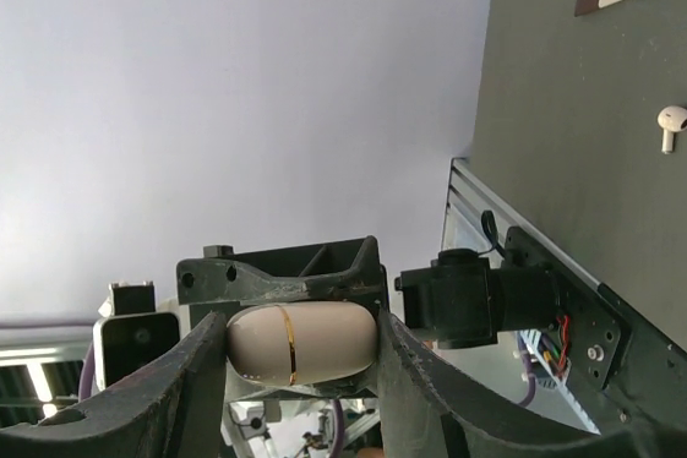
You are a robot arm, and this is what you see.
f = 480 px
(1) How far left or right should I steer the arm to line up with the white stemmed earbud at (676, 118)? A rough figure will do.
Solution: 24 cm right
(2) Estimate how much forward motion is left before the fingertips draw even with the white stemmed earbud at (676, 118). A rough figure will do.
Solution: About 19 cm
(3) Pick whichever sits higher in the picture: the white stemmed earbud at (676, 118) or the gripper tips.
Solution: The white stemmed earbud at (676, 118)
